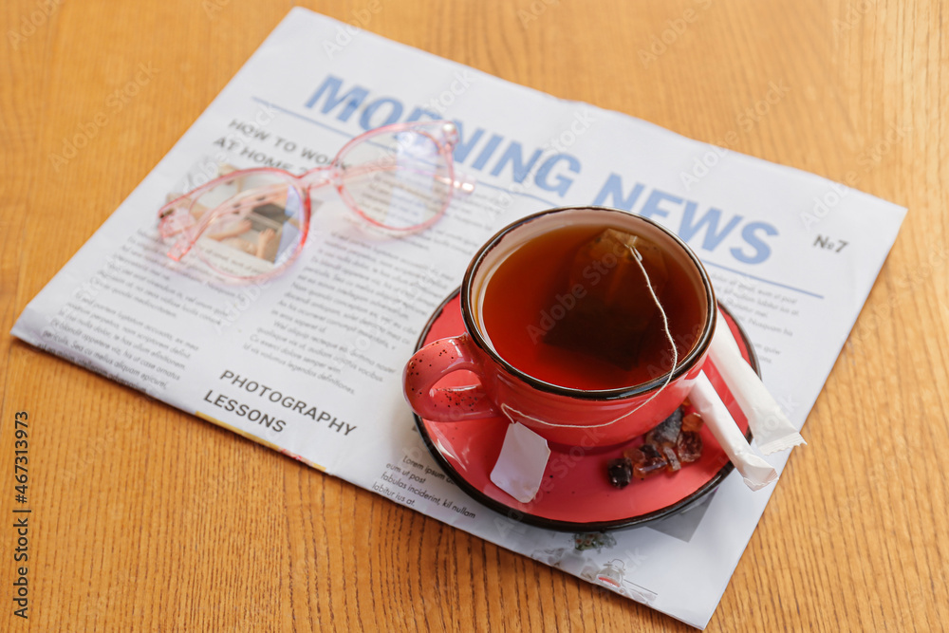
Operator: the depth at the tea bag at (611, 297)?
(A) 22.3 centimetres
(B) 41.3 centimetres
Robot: (B) 41.3 centimetres
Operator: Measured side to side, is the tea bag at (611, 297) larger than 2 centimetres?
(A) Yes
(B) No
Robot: (A) Yes
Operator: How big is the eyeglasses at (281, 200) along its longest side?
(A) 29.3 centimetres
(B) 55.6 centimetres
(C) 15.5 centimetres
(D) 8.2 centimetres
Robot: (C) 15.5 centimetres
